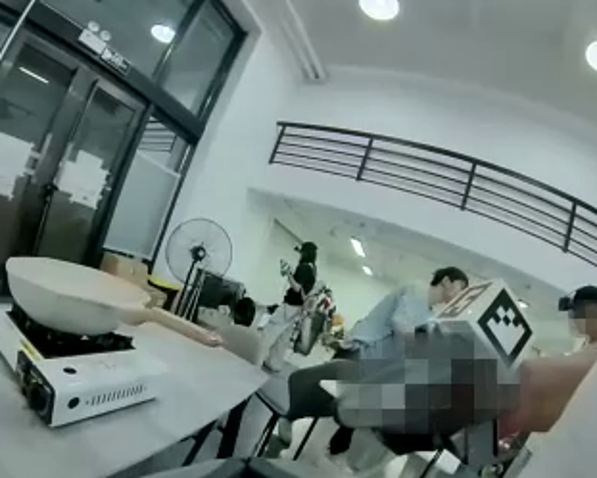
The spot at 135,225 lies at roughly 343.5 centimeters from the camera.
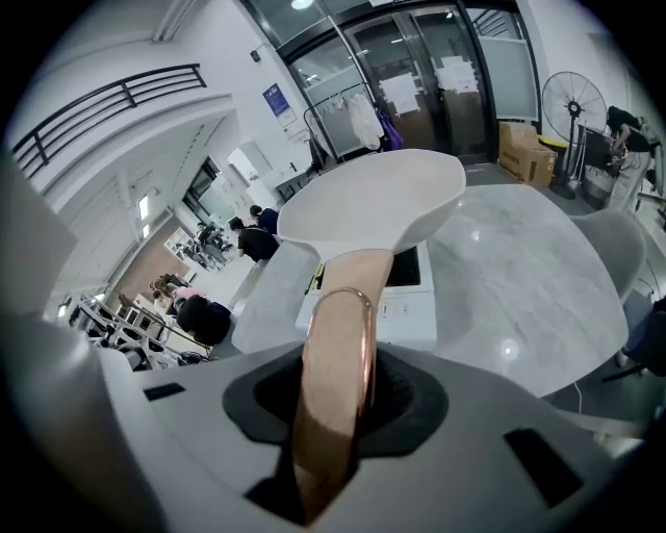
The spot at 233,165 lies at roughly 230.1 centimeters from the camera.
